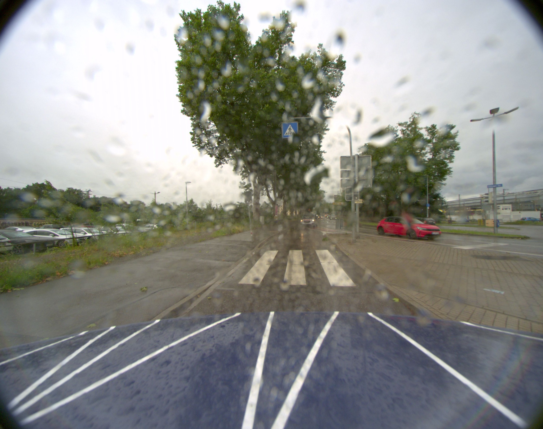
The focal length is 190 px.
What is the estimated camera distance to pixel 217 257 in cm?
750

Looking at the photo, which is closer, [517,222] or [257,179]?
[257,179]

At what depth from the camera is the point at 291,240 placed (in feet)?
36.8

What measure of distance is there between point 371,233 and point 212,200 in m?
27.3

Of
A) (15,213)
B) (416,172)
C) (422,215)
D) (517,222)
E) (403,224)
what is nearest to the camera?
(403,224)

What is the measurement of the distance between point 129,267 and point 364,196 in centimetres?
7435

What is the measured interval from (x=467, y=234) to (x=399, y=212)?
1239 inches

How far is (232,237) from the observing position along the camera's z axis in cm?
1358

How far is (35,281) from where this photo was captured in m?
4.17

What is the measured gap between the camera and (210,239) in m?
11.8

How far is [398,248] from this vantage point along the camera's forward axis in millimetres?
7963

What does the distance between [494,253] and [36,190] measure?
11989 centimetres

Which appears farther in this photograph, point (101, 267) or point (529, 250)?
point (529, 250)

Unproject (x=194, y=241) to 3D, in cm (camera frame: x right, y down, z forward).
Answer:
(-449, 144, 1103)

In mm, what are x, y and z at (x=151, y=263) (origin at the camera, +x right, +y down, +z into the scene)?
(-3982, 1550, 6286)

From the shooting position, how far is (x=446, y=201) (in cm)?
3940

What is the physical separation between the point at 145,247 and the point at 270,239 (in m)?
7.12

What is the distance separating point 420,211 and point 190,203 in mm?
44657

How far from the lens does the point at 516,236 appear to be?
1250 cm

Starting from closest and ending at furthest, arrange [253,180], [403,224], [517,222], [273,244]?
[273,244] → [403,224] → [253,180] → [517,222]

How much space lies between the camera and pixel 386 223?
14.0 meters

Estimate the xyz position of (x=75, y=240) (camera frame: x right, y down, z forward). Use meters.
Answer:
(-14.26, 1.74, 13.82)

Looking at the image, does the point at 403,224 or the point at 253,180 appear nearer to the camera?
the point at 403,224
